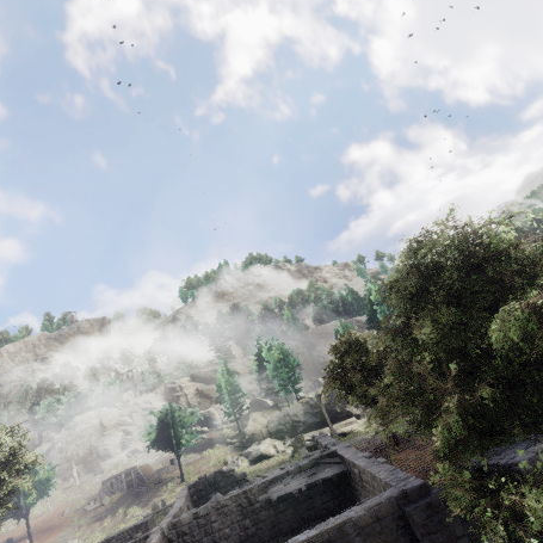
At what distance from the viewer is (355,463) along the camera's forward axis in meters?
16.7

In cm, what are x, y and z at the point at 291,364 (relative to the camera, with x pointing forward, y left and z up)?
(5743, -282, -1384)

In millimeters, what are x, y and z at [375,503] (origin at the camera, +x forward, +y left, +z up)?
(11359, -2908, -6582)

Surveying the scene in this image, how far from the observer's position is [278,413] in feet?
170

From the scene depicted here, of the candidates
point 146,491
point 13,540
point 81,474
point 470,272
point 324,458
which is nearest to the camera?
point 470,272

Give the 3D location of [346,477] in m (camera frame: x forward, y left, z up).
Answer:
(19.66, -3.65, -10.23)

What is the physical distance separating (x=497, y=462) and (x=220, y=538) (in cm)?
1668

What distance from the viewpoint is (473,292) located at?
893cm

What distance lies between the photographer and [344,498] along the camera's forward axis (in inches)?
789

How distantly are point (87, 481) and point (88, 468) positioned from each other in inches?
267

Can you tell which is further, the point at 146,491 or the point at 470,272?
the point at 146,491

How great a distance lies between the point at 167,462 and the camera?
56.4 meters

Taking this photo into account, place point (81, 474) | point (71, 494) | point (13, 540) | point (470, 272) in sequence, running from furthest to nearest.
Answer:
point (81, 474)
point (71, 494)
point (13, 540)
point (470, 272)

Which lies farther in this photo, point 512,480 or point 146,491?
point 146,491

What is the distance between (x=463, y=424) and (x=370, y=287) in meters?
50.8

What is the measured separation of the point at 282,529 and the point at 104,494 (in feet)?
139

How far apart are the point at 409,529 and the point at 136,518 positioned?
36384mm

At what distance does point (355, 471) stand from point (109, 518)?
41.4m

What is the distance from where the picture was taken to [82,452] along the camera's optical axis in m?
76.7

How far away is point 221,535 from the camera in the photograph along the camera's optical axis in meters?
19.0

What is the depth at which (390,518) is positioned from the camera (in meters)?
11.3

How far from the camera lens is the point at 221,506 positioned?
762 inches
